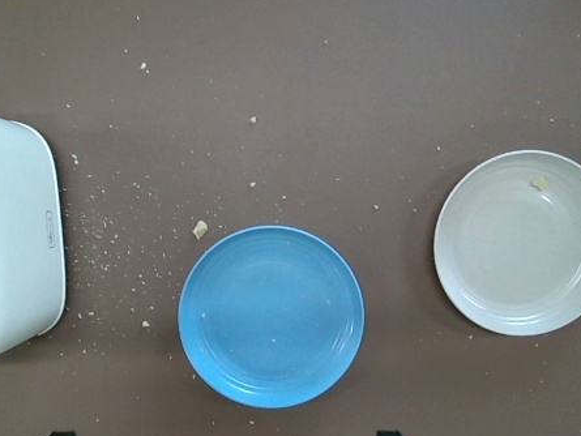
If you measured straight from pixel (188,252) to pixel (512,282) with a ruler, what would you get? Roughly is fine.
About 355 millimeters
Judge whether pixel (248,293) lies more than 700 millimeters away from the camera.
No
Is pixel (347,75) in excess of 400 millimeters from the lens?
Yes
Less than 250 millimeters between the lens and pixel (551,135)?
No
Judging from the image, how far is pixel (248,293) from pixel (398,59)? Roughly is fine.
About 298 millimeters
